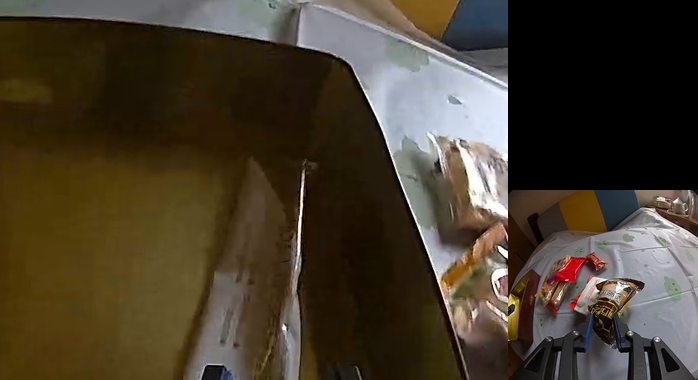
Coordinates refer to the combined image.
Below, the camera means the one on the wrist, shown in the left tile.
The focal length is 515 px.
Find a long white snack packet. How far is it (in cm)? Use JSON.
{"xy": [255, 328], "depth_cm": 18.7}
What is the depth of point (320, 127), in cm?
25.8
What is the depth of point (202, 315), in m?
0.188
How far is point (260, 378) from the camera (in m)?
0.176
